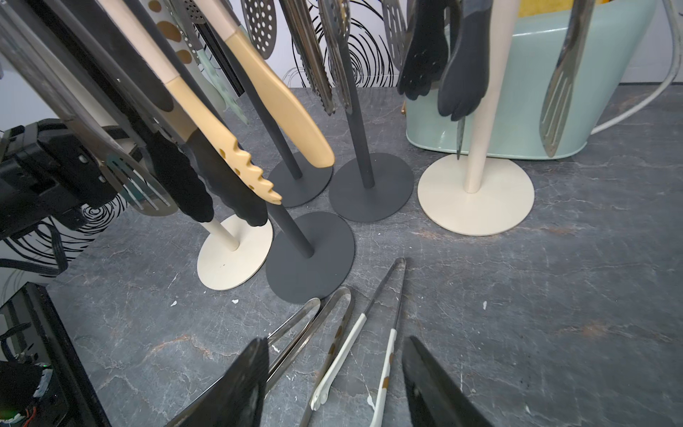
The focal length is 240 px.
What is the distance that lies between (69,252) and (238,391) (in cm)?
80.5

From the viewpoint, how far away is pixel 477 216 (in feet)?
1.009

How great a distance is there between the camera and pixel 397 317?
259mm

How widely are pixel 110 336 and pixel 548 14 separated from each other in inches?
27.16

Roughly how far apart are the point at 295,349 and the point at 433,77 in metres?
0.301

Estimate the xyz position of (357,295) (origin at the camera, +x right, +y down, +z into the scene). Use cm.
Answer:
(2.9, 9.8, 30.2)

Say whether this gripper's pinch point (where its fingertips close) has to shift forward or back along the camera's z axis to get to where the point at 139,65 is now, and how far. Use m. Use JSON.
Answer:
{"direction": "forward", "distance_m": 0.030}

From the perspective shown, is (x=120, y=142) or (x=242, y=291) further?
(x=242, y=291)

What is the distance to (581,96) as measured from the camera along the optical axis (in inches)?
9.75

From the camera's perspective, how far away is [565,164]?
1.031ft

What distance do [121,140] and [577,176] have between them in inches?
18.67

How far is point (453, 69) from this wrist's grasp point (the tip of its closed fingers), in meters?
0.158

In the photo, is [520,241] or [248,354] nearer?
[248,354]

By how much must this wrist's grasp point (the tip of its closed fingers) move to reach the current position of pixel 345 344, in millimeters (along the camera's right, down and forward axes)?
(11, 81, 160)

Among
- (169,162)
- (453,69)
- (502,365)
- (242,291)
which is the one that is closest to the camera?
(453,69)

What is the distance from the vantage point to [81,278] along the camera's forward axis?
495 mm

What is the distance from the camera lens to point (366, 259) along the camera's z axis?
1.070 ft

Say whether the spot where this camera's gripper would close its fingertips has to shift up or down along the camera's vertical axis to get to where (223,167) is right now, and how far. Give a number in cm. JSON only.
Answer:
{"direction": "up", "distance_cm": 8.1}

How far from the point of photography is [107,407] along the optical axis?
319mm

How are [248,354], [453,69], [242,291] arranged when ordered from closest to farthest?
[248,354] < [453,69] < [242,291]

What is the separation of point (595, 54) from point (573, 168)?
0.138 meters

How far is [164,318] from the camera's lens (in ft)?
1.223

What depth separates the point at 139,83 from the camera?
0.129 metres

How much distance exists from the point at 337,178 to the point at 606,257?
0.345m

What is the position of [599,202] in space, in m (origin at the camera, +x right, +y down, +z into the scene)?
(0.309, -0.011, 0.277)

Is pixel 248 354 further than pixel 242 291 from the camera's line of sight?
No

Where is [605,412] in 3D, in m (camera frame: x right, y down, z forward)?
(0.216, 0.148, 0.189)
